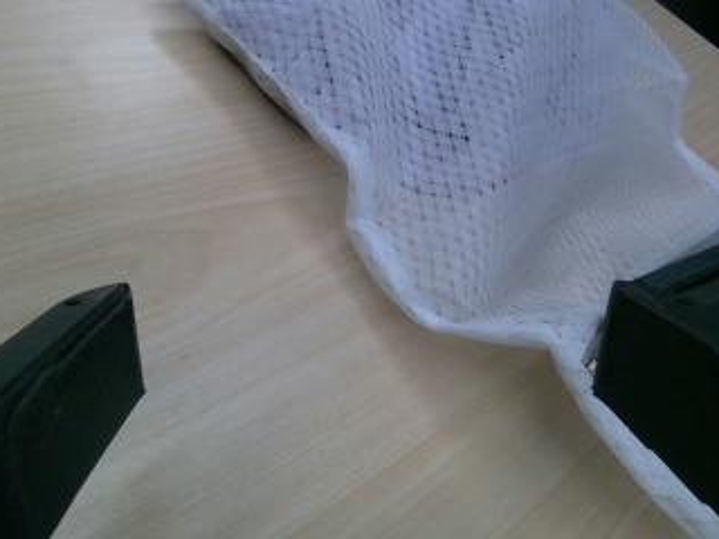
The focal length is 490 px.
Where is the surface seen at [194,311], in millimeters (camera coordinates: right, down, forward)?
(-60, 15, 171)

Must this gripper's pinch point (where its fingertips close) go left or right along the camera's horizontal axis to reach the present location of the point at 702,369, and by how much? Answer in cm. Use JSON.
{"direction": "right", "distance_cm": 4.6}

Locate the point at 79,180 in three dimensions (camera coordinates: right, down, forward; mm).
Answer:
(-110, -35, 183)

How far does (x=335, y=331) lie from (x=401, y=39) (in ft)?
0.48

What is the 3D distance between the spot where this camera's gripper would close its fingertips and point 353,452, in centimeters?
7.4

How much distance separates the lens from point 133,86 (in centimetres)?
21.9

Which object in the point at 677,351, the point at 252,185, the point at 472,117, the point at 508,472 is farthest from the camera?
the point at 472,117

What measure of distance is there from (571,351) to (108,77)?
225mm

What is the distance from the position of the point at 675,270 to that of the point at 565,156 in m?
0.13

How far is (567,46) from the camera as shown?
274 mm

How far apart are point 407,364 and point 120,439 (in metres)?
0.10

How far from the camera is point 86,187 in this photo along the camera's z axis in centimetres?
18.3

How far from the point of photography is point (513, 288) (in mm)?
224

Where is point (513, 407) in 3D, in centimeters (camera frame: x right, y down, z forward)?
(6.0, 5.4, 19.6)

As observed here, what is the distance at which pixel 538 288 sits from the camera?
0.756 ft

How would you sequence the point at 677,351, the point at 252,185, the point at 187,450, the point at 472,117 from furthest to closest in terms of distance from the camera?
the point at 472,117
the point at 252,185
the point at 187,450
the point at 677,351

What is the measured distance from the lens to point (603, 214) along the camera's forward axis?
0.910 ft

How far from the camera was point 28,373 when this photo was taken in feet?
0.20

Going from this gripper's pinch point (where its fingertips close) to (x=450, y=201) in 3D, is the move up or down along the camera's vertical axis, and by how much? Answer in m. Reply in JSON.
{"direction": "up", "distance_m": 0.039}

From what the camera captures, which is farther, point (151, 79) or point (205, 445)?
point (151, 79)

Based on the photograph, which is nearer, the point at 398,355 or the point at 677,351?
the point at 677,351

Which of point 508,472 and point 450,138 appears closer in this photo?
point 508,472

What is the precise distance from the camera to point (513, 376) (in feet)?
0.67

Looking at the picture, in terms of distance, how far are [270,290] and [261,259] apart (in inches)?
0.58

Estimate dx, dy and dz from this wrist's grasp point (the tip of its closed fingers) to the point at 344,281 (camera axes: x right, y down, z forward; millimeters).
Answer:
(-6, -2, 86)

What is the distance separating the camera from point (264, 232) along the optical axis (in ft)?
0.66

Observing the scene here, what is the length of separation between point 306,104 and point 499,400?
0.482ft
